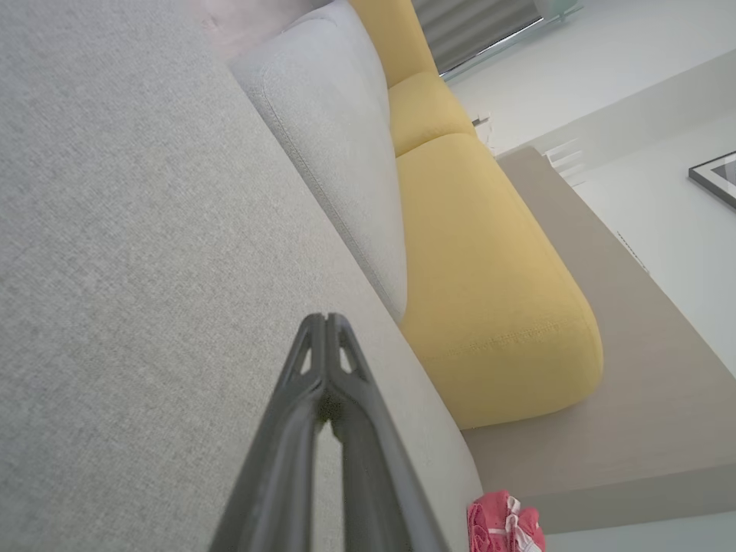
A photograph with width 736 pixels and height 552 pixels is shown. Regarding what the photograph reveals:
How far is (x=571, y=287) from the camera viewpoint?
81.4cm

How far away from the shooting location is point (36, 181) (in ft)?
0.450

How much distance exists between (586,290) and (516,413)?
1.527 feet

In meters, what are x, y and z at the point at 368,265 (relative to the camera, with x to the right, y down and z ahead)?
(-0.001, -0.019, 0.692)

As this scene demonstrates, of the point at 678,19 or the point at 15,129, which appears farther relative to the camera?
the point at 678,19

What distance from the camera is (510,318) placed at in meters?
0.771

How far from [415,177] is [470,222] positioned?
0.437 m

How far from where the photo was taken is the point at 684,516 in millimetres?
827

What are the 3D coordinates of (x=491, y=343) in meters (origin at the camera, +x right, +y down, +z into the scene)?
(0.241, 0.135, 0.768)

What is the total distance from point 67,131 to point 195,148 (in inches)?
3.50

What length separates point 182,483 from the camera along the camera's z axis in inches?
6.02

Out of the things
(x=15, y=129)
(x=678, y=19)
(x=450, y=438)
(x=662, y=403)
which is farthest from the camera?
(x=678, y=19)

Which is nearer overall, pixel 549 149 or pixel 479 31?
pixel 549 149

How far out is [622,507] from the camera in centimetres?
80.7

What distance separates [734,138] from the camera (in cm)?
169.0

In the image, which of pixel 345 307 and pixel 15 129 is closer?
pixel 15 129

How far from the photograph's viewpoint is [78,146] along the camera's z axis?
16.0 cm

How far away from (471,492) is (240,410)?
524 mm

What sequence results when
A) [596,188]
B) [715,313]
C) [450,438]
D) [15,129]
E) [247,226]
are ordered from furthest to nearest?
1. [596,188]
2. [715,313]
3. [450,438]
4. [247,226]
5. [15,129]

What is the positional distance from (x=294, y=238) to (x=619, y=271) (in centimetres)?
111.3

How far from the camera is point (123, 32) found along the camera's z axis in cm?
22.2

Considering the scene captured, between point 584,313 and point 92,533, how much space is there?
0.833 metres

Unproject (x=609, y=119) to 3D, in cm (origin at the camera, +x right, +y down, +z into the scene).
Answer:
(109.2, -71.4, 183.5)
